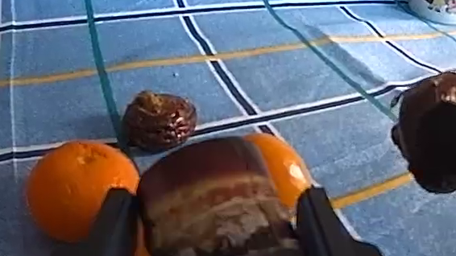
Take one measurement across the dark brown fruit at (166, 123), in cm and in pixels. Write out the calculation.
Actual size: about 3.7 cm
Endpoints: (123, 117), (195, 128)
Size in pixels = sqrt((195 - 123)^2 + (128 - 117)^2) = 73 px
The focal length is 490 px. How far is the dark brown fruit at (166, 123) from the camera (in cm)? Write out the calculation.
Distance = focal length * actual size / size in pixels = 490 * 3.7 / 73 = 24.8 cm
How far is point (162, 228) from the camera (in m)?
0.10
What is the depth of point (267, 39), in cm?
37.3
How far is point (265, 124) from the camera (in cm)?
27.7
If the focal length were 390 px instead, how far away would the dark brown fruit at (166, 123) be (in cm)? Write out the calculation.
Distance = focal length * actual size / size in pixels = 390 * 3.7 / 73 = 19.8 cm
